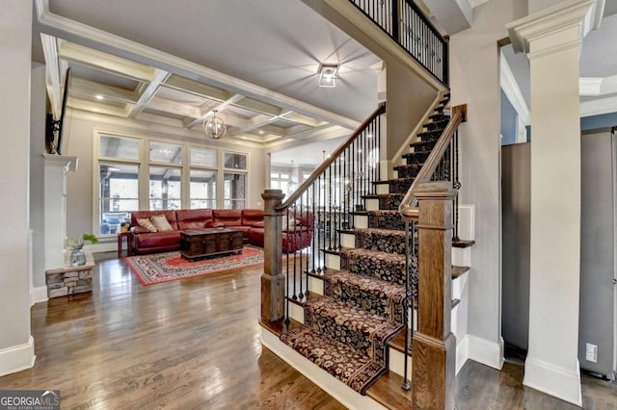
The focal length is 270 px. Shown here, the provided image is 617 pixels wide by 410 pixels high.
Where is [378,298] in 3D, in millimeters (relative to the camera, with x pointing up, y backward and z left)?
(-704, -2029, -524)

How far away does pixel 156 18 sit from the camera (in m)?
2.80

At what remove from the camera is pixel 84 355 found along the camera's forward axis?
85.4 inches

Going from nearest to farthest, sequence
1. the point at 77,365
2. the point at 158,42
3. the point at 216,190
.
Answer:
the point at 77,365
the point at 158,42
the point at 216,190

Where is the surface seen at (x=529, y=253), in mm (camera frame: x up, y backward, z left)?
(-393, -2186, -1785)

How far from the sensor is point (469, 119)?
7.48 ft

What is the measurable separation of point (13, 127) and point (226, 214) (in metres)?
6.08

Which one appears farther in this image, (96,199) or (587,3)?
(96,199)

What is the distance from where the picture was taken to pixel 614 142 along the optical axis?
1.88m

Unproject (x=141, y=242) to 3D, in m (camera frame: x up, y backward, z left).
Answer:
(-0.80, -5.82, 3.59)

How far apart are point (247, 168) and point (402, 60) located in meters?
6.38

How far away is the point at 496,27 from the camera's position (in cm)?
220

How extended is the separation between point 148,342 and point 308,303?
1464 mm

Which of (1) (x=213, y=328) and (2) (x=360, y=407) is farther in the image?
(1) (x=213, y=328)

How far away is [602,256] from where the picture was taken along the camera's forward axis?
1.93m

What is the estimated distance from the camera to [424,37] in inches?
179

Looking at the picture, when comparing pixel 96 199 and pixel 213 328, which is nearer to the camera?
pixel 213 328

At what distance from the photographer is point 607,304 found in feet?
6.27

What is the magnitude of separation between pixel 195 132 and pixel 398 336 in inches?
310

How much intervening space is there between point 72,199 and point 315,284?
6.56 metres

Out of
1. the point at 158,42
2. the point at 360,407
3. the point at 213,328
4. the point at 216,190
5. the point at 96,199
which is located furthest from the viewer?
the point at 216,190

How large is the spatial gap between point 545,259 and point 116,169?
8.23 m

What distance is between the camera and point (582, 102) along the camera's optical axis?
424cm
